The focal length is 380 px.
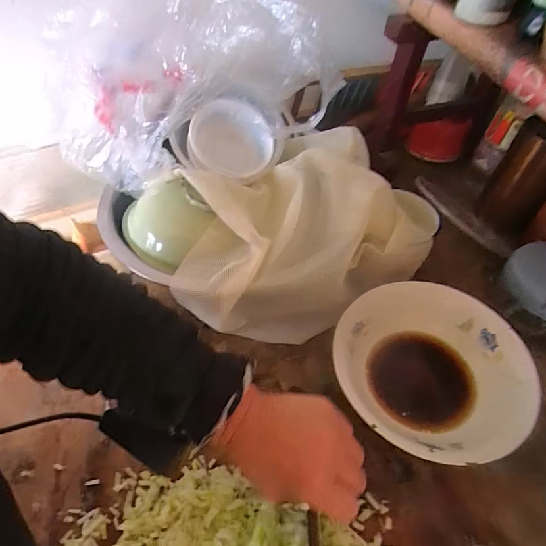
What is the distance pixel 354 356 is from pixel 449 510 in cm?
16.7

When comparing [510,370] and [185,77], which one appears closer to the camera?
[510,370]

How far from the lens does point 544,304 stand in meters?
0.435

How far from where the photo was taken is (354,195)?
46.2cm

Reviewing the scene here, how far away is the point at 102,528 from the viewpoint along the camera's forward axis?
35.6 centimetres

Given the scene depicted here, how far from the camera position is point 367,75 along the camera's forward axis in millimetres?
649

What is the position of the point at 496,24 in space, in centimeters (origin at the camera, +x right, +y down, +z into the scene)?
(25.0, -27.8, 42.4)

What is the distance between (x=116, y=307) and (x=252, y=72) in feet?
1.247

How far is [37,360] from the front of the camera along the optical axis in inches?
10.74

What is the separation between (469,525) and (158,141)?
0.522 m

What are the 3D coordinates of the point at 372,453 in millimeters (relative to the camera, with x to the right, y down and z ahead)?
(102, 186, 390)

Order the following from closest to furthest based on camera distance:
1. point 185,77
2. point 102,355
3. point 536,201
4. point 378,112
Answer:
point 102,355
point 185,77
point 536,201
point 378,112

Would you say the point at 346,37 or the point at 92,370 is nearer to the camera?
the point at 92,370

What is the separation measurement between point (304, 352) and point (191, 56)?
1.296ft

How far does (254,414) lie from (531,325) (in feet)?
1.206

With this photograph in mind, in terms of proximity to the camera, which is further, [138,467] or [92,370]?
[138,467]

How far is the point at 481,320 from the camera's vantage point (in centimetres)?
43.3

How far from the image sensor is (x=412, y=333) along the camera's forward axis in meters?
0.453

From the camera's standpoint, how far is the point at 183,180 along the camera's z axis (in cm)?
45.2

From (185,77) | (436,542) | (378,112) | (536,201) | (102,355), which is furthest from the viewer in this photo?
(378,112)

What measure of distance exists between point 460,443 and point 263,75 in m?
0.495

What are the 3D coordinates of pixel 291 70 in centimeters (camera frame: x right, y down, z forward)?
(2.4, -27.2, 50.8)

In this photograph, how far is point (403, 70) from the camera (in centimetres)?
55.4
